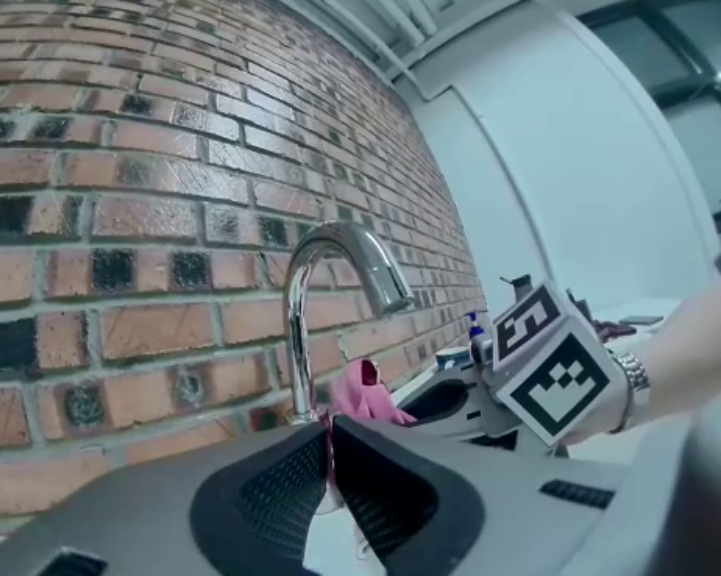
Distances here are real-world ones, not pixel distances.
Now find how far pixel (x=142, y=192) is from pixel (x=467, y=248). I get 142.5 cm.
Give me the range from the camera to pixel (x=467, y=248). Roughly 132.4 cm.
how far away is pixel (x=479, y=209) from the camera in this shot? Depth: 136.0 cm.
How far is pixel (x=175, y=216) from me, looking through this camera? Estimated at 21.2 cm.
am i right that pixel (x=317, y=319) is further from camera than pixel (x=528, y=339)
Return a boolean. true
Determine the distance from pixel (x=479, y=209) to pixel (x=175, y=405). That's roughly 160.6 cm.
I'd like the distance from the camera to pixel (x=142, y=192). 18.6 cm from the camera.
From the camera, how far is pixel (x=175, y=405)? 16.5 cm, roughly.
